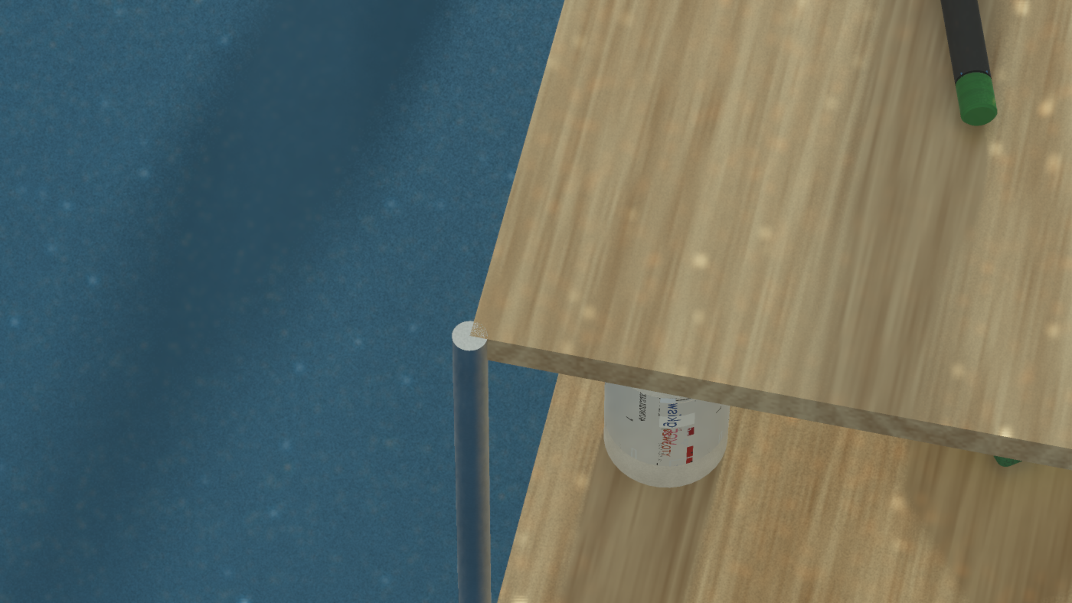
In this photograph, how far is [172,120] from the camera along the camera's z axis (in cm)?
215.7

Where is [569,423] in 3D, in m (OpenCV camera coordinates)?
(0.013, 0.046, 1.783)

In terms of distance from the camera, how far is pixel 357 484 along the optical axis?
204.6cm

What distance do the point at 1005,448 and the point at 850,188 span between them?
10.9 centimetres

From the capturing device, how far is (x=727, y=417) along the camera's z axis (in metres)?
1.757

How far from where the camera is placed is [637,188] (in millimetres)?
1569

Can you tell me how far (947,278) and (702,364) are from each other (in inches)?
3.45

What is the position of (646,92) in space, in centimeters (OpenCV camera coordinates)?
(3.7, -7.0, 159.1)

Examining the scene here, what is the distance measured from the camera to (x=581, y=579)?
174.4cm

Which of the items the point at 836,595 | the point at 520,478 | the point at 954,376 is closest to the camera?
the point at 954,376

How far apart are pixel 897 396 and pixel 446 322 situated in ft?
1.947

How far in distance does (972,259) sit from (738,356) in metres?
0.087

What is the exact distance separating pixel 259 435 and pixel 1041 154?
573mm

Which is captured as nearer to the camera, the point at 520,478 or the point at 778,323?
the point at 778,323

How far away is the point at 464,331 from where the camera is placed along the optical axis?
1536 mm

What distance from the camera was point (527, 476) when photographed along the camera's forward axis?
204.8 cm

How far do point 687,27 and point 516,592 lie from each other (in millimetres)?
248

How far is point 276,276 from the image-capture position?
6.916 ft

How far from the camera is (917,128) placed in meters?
1.583

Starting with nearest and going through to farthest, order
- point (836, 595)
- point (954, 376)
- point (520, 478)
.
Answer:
point (954, 376) → point (836, 595) → point (520, 478)

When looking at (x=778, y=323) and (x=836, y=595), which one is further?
(x=836, y=595)

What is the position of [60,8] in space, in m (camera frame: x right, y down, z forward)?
(-0.221, -0.136, 2.193)
